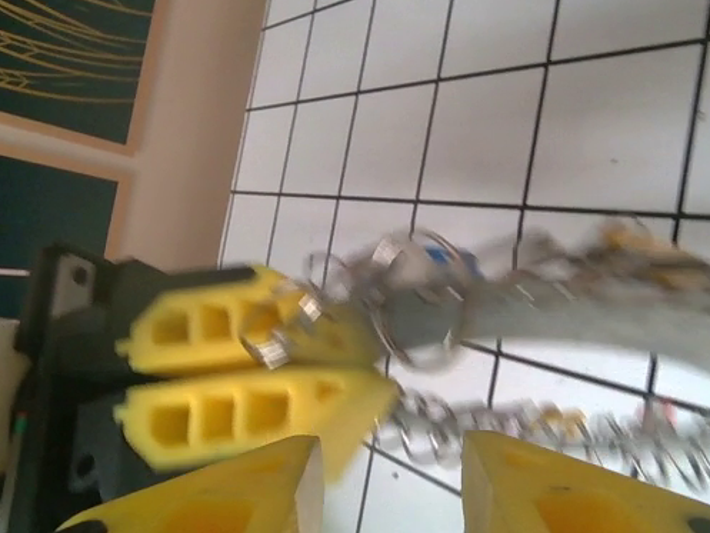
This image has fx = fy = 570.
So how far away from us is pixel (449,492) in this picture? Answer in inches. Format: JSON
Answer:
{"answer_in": 15.5}
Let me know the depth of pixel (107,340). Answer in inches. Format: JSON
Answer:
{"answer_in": 5.9}
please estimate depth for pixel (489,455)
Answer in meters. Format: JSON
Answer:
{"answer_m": 0.078}
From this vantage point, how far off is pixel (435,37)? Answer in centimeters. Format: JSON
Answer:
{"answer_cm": 46.1}
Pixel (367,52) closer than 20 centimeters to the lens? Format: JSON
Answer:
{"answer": false}
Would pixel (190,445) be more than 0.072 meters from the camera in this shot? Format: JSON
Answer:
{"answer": true}
